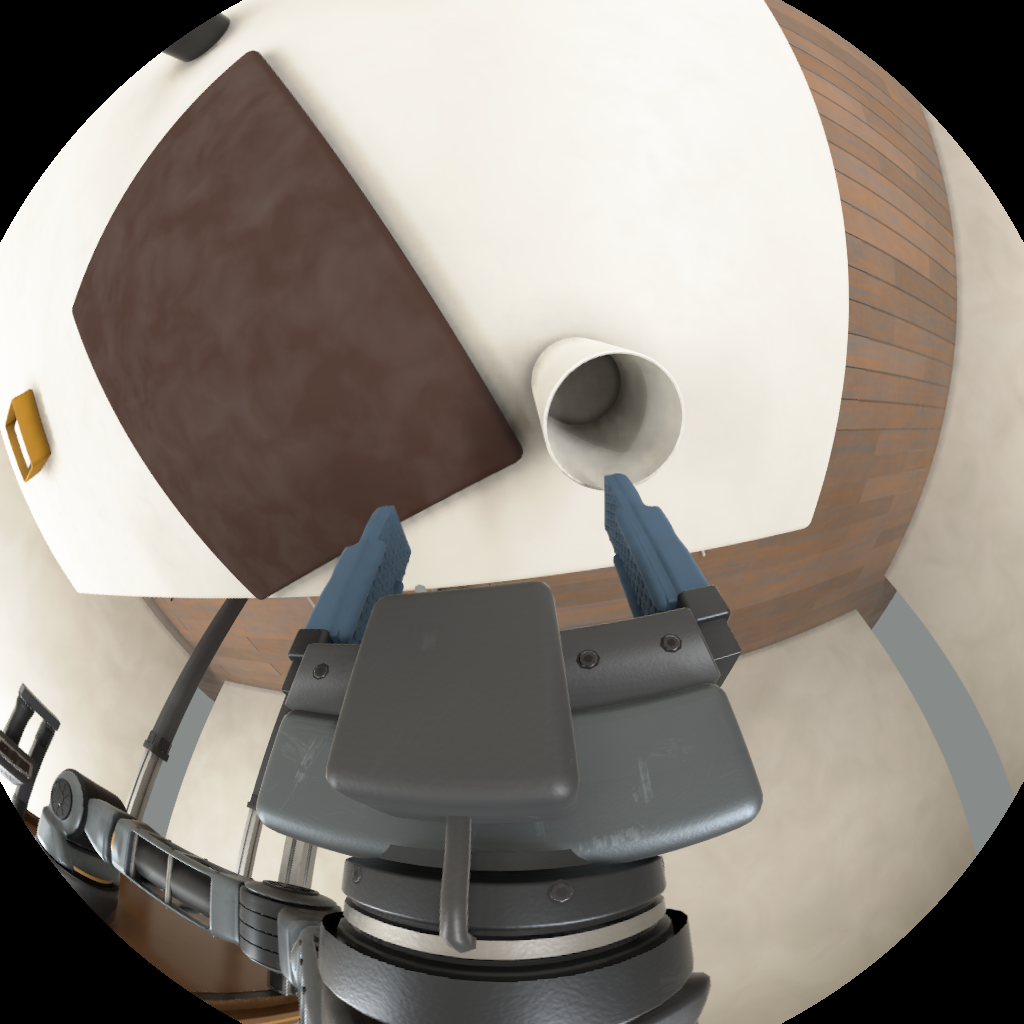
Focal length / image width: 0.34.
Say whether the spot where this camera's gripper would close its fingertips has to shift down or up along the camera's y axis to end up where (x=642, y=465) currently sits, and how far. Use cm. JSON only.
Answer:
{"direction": "up", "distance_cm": 2.6}

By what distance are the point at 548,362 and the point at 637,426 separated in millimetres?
65

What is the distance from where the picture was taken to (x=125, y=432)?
206 millimetres

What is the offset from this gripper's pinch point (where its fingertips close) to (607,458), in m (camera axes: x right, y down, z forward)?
(0.059, -0.032, 0.034)

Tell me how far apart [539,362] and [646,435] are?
8.2 cm

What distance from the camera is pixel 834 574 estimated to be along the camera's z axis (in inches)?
57.65

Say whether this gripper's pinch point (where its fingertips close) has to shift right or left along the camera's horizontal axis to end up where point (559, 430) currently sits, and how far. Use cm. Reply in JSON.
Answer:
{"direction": "right", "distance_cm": 3.6}

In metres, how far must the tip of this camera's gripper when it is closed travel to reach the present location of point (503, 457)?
0.10

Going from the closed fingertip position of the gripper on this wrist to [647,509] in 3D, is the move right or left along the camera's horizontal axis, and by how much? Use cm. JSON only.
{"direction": "right", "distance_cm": 5.4}

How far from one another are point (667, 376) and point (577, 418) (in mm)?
105

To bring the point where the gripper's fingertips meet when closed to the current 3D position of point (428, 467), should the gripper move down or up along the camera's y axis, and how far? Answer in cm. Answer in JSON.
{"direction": "up", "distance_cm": 3.4}

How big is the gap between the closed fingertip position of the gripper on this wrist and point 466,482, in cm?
10.4

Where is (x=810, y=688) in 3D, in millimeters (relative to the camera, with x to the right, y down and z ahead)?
(1882, 1113, 1421)

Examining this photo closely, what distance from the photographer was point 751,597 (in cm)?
149.0

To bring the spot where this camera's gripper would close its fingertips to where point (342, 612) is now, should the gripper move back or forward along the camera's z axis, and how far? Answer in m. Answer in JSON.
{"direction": "back", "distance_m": 0.060}

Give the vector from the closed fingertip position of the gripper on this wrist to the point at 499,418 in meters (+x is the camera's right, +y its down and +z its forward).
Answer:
(-0.004, -0.065, 0.074)

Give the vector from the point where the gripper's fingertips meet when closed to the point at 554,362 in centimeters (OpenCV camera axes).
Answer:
(2.7, -7.8, 0.8)

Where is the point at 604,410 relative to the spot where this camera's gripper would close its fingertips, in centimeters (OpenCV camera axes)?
(7.1, -7.4, 7.7)

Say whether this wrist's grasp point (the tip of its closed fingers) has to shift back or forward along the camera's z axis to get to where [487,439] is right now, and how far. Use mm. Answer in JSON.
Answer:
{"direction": "forward", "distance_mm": 79}

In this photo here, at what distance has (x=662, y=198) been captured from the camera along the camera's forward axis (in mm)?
155
